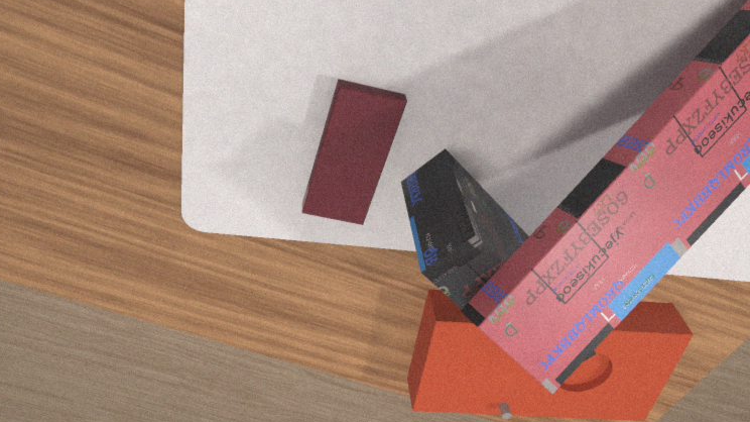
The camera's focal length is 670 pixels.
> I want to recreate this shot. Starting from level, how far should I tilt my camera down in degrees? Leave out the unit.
54
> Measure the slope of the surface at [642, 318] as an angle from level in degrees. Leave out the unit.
90
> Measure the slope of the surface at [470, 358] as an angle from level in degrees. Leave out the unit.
0
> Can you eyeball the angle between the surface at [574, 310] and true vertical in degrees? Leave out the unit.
68
